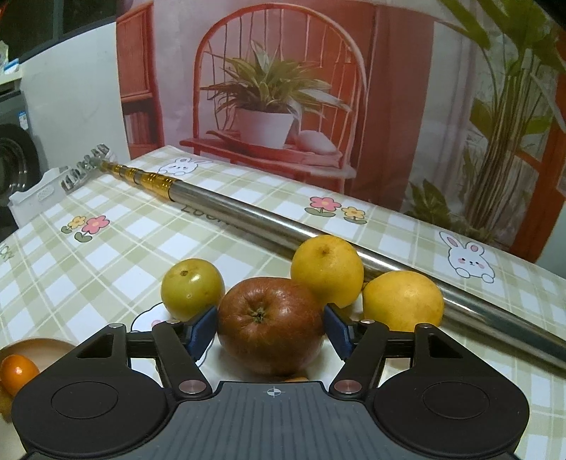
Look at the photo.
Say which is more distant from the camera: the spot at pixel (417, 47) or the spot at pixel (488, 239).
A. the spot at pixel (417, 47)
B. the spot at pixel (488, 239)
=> B. the spot at pixel (488, 239)
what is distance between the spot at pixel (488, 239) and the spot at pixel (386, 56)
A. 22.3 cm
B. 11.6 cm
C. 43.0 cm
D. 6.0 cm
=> C. 43.0 cm
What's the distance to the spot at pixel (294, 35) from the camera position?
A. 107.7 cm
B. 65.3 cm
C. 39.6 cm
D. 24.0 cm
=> C. 39.6 cm
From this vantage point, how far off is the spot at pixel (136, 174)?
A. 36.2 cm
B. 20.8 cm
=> A. 36.2 cm
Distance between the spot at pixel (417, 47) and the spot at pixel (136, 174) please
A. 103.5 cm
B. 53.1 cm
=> B. 53.1 cm
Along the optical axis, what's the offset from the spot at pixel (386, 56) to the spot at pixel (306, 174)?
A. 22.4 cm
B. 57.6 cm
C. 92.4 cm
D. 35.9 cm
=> A. 22.4 cm
